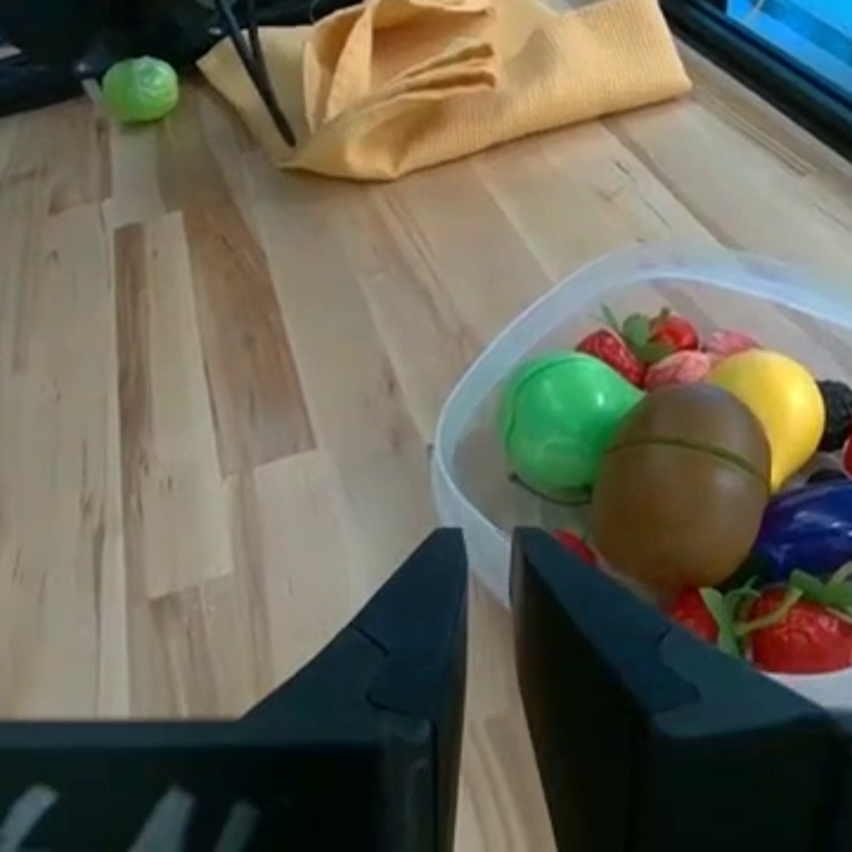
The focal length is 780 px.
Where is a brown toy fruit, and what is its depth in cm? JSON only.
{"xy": [680, 486], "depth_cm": 22.2}
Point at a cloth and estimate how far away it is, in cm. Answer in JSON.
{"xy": [417, 81], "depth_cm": 44.9}
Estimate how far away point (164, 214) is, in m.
0.489
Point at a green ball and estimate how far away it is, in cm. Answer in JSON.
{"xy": [569, 398], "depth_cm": 27.0}
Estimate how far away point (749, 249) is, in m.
0.384
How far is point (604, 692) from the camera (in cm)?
6.7
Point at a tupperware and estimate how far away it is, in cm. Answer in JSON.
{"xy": [812, 318], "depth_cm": 29.6}
